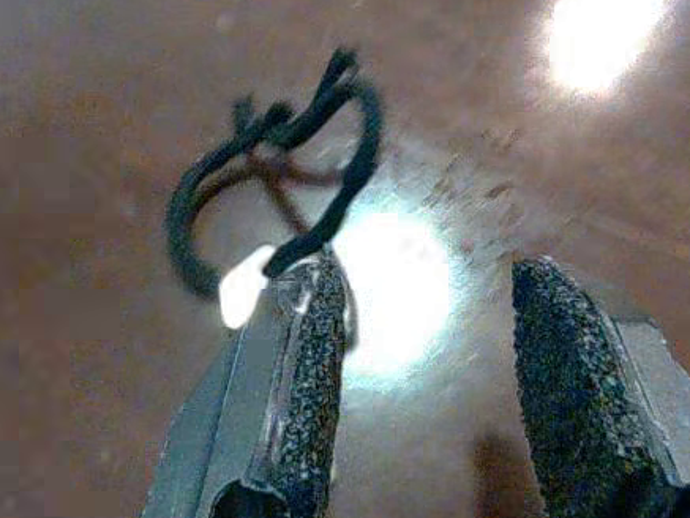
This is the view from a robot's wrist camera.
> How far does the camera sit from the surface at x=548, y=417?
The range from the camera to the surface at x=548, y=417 is 9.4 centimetres.
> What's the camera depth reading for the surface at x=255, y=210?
The surface at x=255, y=210 lies at roughly 15.8 centimetres from the camera.
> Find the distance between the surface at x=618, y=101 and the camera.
The surface at x=618, y=101 has a depth from the camera of 17.7 centimetres.
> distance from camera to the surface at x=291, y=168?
Measured from the camera, the surface at x=291, y=168 is 16.4 centimetres away.
